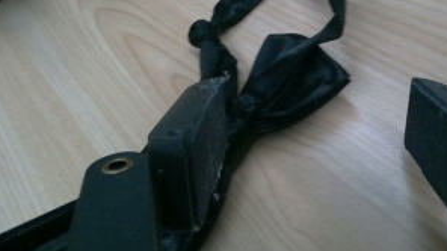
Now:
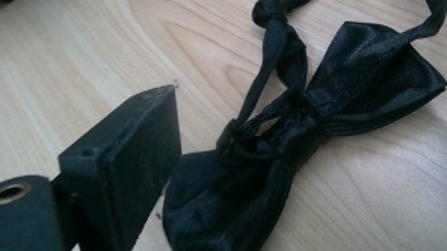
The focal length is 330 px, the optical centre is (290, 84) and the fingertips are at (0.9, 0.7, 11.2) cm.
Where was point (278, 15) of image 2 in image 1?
[211, 36]
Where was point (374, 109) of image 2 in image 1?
[294, 105]
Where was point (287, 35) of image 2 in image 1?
[219, 52]
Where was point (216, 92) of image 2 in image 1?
[161, 98]
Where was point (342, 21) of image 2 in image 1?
[266, 35]
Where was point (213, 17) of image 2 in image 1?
[167, 30]
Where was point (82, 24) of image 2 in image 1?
[50, 34]
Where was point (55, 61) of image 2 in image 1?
[22, 67]
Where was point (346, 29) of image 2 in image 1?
[270, 41]
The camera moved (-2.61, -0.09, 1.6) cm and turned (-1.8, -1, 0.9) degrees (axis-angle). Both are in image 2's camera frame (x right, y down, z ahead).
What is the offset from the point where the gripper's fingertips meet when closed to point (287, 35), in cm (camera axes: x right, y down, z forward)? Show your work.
Same point in image 1: (219, 52)
Lens distortion: small
Without the rotation = (219, 52) rotated by (1.8, 1, -0.9) degrees = (224, 43)
Shift in x = 224 - 287 = -63 px
Pixels from centre = 224 - 290 = -66 px
Depth = (focal length * move right - pixels from centre * move ahead) / shift = (330 * (-2.61) - (-66) * 1.6) / (-63) = (-861.3 - (-105.6)) / (-63) = -755.7 / (-63) = 12.0 cm
Right of the camera = (x - centre x) * depth / focal length = (287 - 290) * 12.0 / 330 = -0.1 cm
Down from the camera = (y - centre y) * depth / focal length = (35 - 84) * 12.0 / 330 = -1.8 cm
Offset = (right, down, depth) - fingertips = (-0.1, -1.8, 12.0) - (0.9, 0.7, 11.2) = (-1.0, -2.5, 0.8) cm
Between the fingers? no
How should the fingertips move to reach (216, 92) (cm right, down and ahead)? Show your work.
Same point in image 1: (161, 98)
Lens distortion: small
Without the rotation = (161, 98) rotated by (1.8, 1, -0.9) degrees = (168, 90)
Shift in x = 168 - 216 = -48 px
Pixels from centre = 168 - 290 = -122 px
Depth = (focal length * move right - pixels from centre * move ahead) / shift = (330 * (-2.61) - (-122) * 1.6) / (-48) = (-861.3 - (-195.2)) / (-48) = -666.1 / (-48) = 13.9 cm
Right of the camera = (x - centre x) * depth / focal length = (216 - 290) * 13.9 / 330 = -3.1 cm
Down from the camera = (y - centre y) * depth / focal length = (92 - 84) * 13.9 / 330 = 0.3 cm
Offset = (right, down, depth) - fingertips = (-3.1, 0.3, 13.9) - (0.9, 0.7, 11.2) = (-4.0, -0.4, 2.7) cm
Between the fingers? no
